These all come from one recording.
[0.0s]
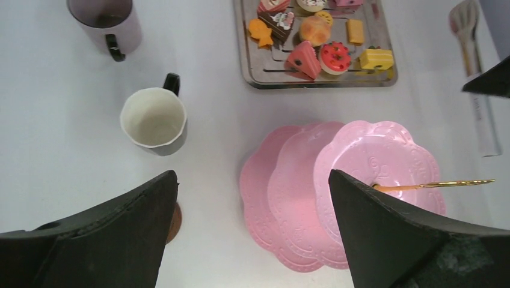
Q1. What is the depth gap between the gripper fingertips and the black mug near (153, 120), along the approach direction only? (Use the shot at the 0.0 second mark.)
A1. about 219 millimetres

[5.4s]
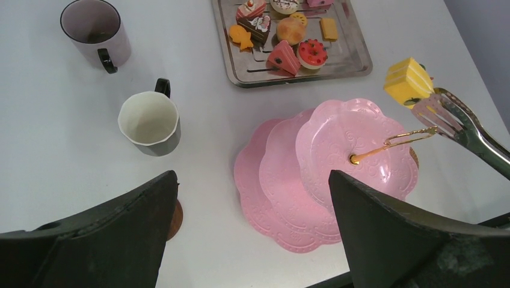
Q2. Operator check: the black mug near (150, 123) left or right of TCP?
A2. left

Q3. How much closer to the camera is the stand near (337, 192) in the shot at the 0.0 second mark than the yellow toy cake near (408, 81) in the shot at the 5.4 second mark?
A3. 124 millimetres

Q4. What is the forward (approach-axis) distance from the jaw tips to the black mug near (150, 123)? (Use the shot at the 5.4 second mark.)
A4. about 236 millimetres

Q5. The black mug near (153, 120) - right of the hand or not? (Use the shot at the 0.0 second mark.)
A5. no

